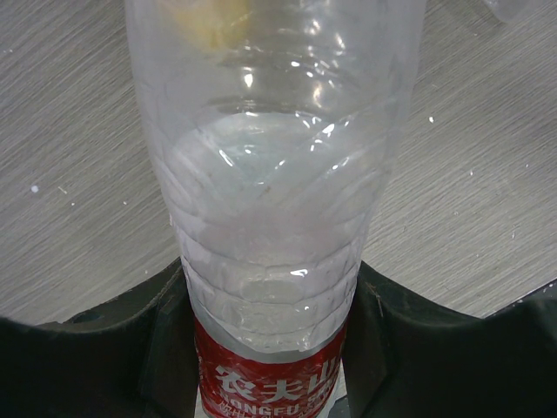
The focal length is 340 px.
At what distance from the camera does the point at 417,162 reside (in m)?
0.315

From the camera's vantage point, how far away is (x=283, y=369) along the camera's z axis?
0.217 feet

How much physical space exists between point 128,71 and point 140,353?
0.325 metres

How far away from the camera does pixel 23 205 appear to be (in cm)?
34.9

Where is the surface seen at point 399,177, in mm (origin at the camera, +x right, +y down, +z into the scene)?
(111, -31, 318)

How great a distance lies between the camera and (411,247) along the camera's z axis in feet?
1.061

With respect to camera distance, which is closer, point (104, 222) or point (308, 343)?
point (308, 343)

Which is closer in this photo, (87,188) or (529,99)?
(529,99)

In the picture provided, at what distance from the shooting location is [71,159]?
0.340m

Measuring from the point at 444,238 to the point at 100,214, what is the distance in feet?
1.108

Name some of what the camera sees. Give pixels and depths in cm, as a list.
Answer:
- red label [271,380]: 6.7 cm

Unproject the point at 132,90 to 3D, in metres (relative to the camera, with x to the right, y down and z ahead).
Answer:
(-0.142, -0.117, 0.328)

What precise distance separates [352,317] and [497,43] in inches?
12.36

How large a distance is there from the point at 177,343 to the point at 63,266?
0.323 m

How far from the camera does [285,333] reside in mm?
65

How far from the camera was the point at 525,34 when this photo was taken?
29.7 centimetres

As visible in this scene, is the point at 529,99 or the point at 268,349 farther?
the point at 529,99

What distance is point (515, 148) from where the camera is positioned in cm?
30.7
